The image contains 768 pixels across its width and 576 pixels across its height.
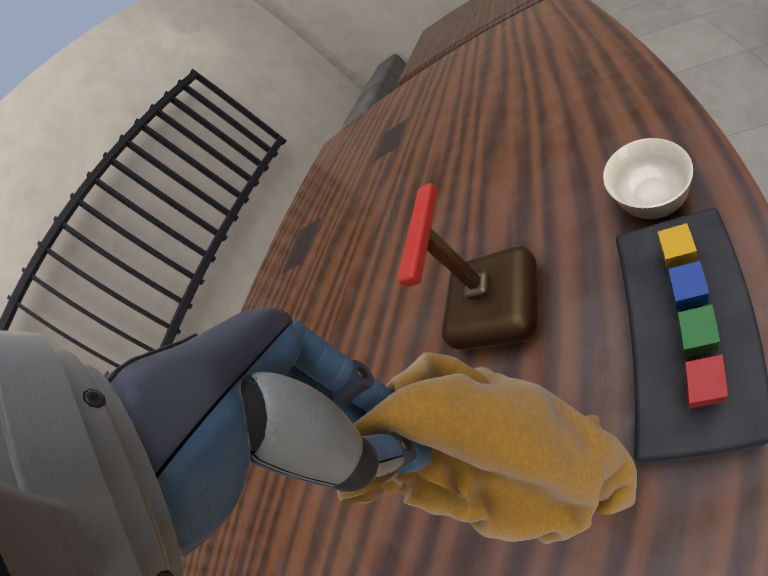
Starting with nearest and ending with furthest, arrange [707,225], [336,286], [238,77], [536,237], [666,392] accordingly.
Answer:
[666,392] → [707,225] → [536,237] → [336,286] → [238,77]

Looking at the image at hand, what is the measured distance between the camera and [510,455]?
0.114 m

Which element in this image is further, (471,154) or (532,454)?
(471,154)

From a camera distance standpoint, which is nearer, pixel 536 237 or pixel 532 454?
pixel 532 454

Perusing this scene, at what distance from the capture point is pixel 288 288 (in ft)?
3.051

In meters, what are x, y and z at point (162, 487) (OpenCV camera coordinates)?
(-0.037, 0.033, 0.043)

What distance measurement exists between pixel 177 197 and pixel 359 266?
2115 mm

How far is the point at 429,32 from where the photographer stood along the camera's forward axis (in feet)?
9.435

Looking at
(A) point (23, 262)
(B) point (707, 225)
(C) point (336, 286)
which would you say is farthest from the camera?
(A) point (23, 262)

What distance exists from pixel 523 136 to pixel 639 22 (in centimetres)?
237.6

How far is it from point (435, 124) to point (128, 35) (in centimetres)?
314.1

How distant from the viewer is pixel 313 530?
0.414 metres

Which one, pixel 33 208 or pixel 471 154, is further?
pixel 33 208

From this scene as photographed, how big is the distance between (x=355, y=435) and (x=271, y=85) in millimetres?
3694

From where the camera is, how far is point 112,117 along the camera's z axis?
5.846ft

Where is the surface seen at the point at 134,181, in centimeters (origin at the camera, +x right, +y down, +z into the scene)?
(-174.3, -74.4, 189.8)

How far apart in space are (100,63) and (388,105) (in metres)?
2.581

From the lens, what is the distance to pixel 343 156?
4.069ft

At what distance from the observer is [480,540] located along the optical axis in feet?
0.874

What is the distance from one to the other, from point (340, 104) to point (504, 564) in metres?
4.180

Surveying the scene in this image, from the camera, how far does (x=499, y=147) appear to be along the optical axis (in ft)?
1.878

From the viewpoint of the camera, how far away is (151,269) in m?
1.921

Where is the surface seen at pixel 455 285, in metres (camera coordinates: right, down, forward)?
(0.088, -0.003, 0.419)
